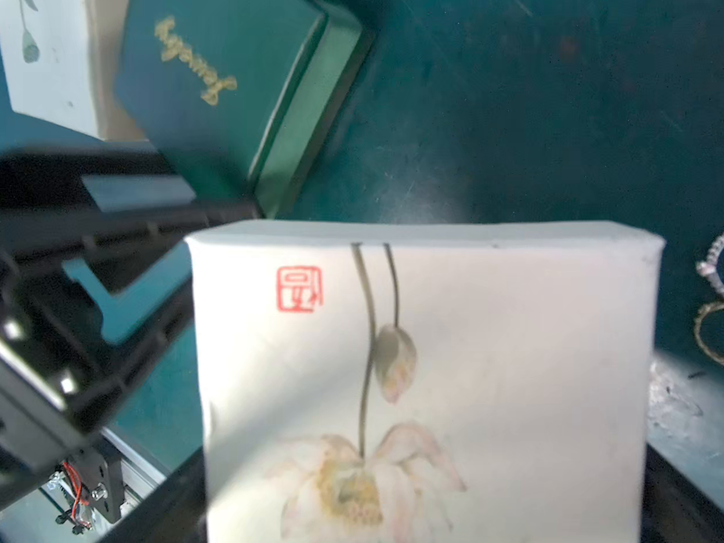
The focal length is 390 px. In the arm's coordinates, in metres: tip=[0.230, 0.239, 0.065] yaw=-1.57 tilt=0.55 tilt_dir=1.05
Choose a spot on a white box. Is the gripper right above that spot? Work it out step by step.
White box: pixel (481, 493)
Where the gripper would land: (432, 468)
Offset right in the picture ≈ 0.017 m
Offset up in the picture ≈ 0.013 m (measured in the arm's xy plane; from this camera angle, the point appears below the landing spot)
Picture right, in the arm's axes = (cos(yaw), sin(yaw)) = (cos(-1.57), sin(-1.57)) = (0.001, -1.000)
Picture up, in the arm's axes = (-sin(yaw), cos(yaw)) = (1.000, 0.001)
Move = offset right * picture right + offset up * picture up = 0.017 * (0.001, -1.000) + 0.013 * (1.000, 0.001) = (0.013, -0.017) m
Target = tip + move = (0.230, 0.239) + (0.013, -0.017) = (0.243, 0.222) m
Length of the move = sqrt(0.013^2 + (-0.017)^2) = 0.021 m
Lined up (within 0.02 m)? 0.021 >= 0.02, so no
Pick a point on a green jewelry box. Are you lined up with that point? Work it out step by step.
Green jewelry box: pixel (245, 44)
Where the gripper would land: (432, 468)
Offset right in the picture ≈ -0.078 m
Offset up in the picture ≈ 0.101 m
Picture right, in the arm's axes = (cos(yaw), sin(yaw)) = (cos(-1.57), sin(-1.57)) = (0.001, -1.000)
Picture up, in the arm's axes = (-sin(yaw), cos(yaw)) = (1.000, 0.001)
Move = offset right * picture right + offset up * picture up = -0.078 * (0.001, -1.000) + 0.101 * (1.000, 0.001) = (0.101, 0.078) m
Target = tip + move = (0.230, 0.239) + (0.101, 0.078) = (0.331, 0.317) m
Length of the move = sqrt(0.101^2 + 0.078^2) = 0.128 m
Lined up (within 0.02 m)? 0.128 >= 0.02, so no
